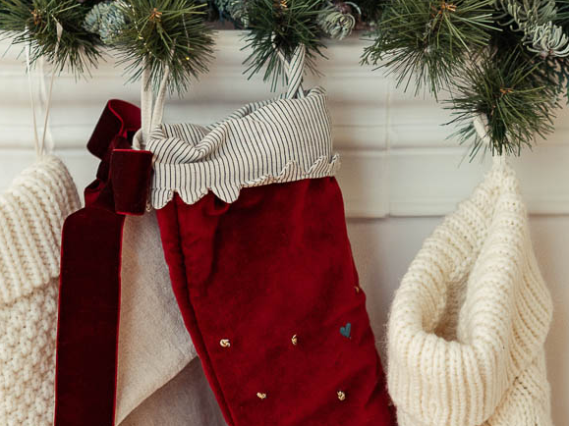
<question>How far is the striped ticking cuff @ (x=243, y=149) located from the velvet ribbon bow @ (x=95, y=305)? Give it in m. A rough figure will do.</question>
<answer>~0.15 m</answer>
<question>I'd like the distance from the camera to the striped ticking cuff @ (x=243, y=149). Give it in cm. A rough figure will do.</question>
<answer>Somewhere near 88 cm.</answer>
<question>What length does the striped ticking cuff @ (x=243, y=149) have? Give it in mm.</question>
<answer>Somewhere around 129 mm.</answer>
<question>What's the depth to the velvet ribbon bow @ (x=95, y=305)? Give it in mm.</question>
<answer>882 mm or so.</answer>
